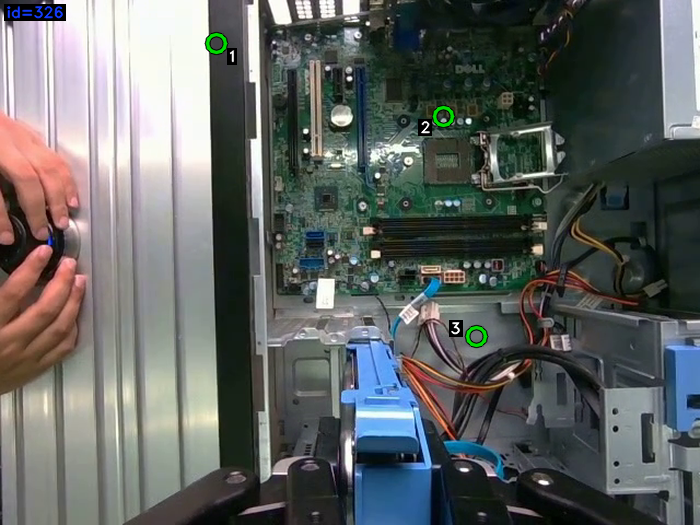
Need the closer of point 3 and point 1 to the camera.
point 1

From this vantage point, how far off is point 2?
0.388 m

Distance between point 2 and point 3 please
0.202 m

